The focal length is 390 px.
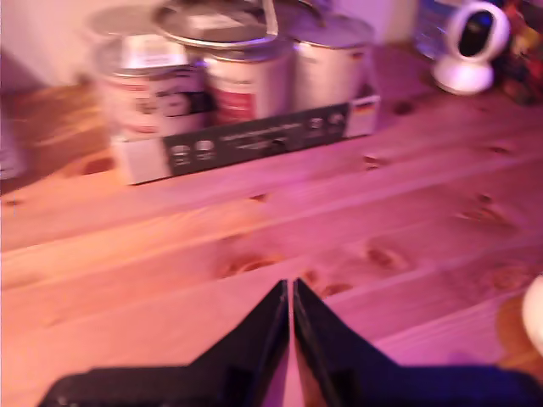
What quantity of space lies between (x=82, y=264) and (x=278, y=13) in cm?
33.6

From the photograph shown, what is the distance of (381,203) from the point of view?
388 millimetres

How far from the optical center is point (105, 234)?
0.35 meters

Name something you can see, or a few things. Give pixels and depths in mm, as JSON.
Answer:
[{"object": "tins", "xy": [229, 76], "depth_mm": 362}]

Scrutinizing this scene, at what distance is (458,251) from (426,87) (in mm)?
309

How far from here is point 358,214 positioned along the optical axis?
376mm

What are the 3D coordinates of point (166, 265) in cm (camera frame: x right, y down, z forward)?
(-8.8, 5.3, 32.8)

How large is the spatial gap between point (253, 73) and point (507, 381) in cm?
34.5

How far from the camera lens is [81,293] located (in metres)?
0.31

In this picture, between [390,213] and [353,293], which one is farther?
[390,213]

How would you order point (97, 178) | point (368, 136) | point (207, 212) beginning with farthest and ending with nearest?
point (368, 136) > point (97, 178) > point (207, 212)

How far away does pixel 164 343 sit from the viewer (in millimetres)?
279

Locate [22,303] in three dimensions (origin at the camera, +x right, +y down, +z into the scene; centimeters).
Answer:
(-19.2, 7.8, 30.0)

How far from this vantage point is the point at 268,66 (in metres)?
0.36

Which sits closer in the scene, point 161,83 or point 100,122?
point 161,83

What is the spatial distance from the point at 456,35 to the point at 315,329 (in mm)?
544

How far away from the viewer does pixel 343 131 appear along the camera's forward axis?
452 mm

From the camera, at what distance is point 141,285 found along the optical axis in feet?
1.03
